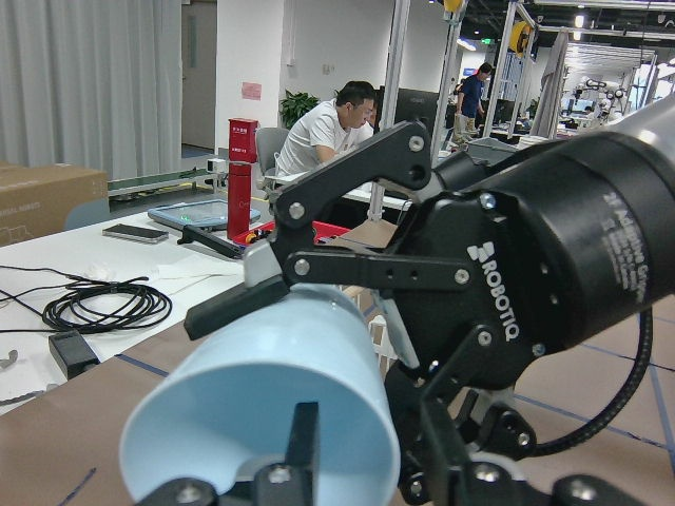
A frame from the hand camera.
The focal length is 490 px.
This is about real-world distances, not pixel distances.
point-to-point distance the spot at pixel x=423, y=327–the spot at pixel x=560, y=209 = 6cm.
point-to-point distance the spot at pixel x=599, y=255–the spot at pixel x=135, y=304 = 96cm.
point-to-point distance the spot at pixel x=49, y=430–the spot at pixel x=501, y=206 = 57cm.
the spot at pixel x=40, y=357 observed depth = 79cm.
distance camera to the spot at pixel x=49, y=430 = 54cm.
